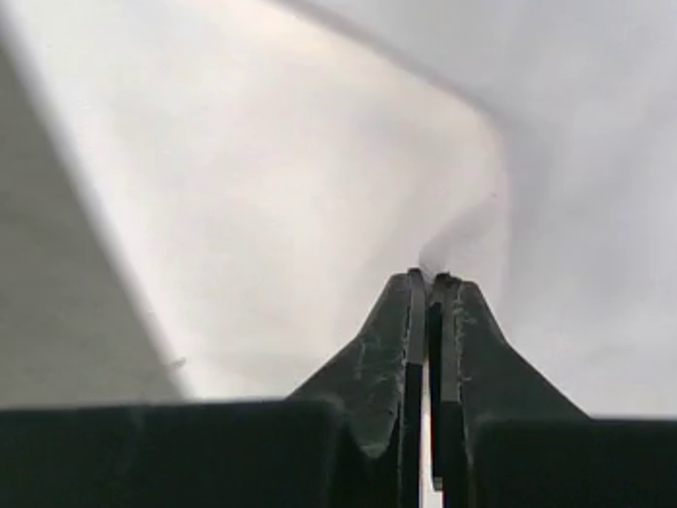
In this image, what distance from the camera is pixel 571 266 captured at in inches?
7.28

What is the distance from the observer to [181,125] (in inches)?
7.44

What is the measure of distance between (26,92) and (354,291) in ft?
0.31

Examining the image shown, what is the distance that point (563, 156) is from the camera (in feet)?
0.58

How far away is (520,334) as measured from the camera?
0.19 meters

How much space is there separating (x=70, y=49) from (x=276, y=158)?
0.179ft

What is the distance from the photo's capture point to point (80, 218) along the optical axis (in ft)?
0.67

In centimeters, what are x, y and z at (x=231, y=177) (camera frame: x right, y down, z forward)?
(-2.6, -1.9, 19.1)

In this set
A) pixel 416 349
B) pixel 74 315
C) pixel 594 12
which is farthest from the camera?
pixel 74 315

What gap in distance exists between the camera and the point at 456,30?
0.17 m

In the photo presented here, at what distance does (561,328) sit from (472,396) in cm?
11.3

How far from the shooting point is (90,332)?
216 mm

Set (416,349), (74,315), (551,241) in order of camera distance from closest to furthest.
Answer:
1. (416,349)
2. (551,241)
3. (74,315)

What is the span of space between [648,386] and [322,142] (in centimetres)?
10.6

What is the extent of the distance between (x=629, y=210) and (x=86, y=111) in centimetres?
13.4

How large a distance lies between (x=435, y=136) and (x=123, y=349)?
10.3cm

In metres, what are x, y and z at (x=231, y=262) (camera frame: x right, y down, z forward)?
(-0.027, 0.002, 0.201)

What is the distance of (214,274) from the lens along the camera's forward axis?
203 mm

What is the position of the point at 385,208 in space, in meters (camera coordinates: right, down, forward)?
(0.012, -0.011, 0.188)

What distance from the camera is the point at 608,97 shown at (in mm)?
169

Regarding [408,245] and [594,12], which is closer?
[594,12]

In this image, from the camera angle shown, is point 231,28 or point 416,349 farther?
point 231,28
